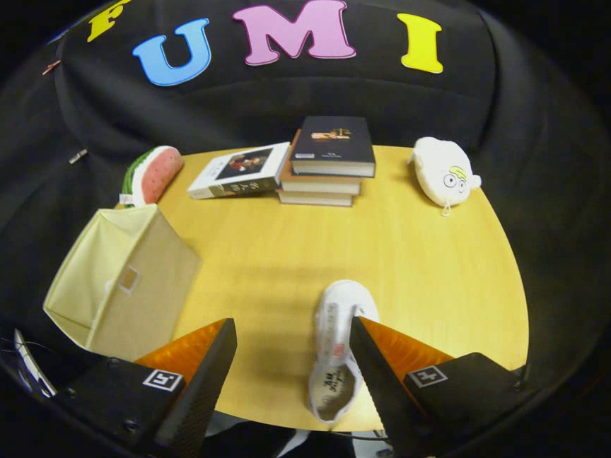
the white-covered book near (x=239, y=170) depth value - 21.2 inches
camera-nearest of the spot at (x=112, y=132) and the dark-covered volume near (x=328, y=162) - The dark-covered volume near (x=328, y=162)
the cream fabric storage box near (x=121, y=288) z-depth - 8.9 inches
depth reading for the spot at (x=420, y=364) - 3.1 inches
